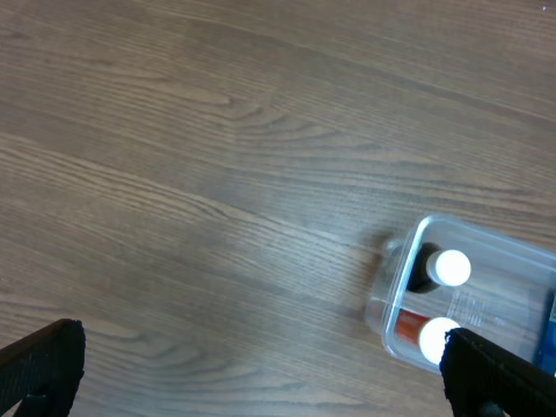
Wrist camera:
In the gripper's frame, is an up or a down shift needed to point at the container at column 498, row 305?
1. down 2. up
1

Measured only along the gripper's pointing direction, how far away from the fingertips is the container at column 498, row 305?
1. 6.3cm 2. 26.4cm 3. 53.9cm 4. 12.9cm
2

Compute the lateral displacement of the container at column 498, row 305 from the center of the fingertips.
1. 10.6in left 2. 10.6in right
2

